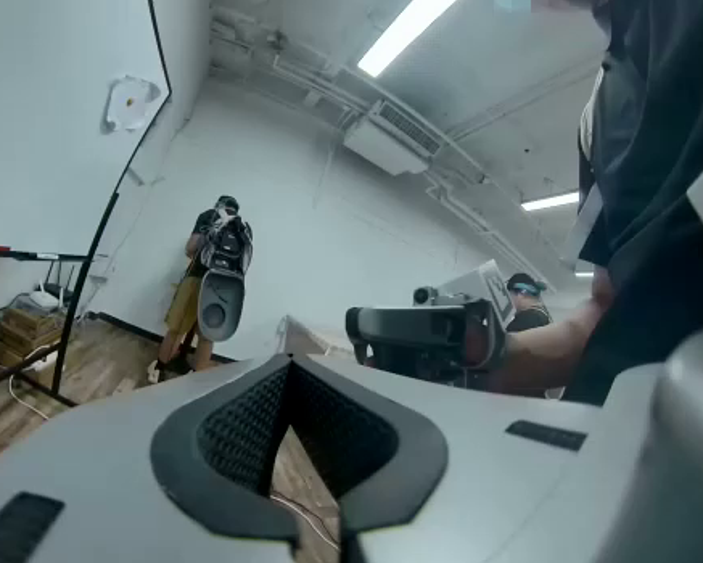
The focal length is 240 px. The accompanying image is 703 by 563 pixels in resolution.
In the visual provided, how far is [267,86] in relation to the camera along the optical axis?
84.18 inches

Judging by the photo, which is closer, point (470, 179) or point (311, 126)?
point (311, 126)

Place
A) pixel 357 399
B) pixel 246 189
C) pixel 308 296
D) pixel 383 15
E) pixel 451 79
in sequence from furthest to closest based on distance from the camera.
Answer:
pixel 308 296
pixel 246 189
pixel 451 79
pixel 383 15
pixel 357 399

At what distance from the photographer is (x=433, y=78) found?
1800 mm

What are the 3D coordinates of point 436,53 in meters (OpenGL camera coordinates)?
(0.860, 1.847, -1.539)

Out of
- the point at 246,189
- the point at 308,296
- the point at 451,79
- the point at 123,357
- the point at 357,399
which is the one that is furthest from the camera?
the point at 308,296

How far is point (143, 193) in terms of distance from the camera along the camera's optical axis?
67.72 inches

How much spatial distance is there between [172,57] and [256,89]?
1279 mm

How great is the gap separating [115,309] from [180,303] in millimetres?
1083

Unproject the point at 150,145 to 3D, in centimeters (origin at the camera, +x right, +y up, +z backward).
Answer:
(-176.4, 118.0, -145.3)

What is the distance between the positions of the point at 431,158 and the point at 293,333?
254.7 cm

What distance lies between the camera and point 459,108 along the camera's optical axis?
2101mm

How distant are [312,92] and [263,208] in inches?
59.26

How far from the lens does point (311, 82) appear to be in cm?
203.9

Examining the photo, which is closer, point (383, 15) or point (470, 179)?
point (383, 15)

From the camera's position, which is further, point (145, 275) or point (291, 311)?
point (291, 311)

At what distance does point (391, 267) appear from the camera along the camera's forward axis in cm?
332.5

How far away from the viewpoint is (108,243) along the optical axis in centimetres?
149.7

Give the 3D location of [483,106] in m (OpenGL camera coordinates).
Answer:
(1.417, 1.623, -1.991)

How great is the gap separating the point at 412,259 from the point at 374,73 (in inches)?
96.08

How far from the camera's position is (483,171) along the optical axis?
9.132ft

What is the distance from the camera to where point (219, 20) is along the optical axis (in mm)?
1195

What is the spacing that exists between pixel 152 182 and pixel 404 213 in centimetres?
319.3
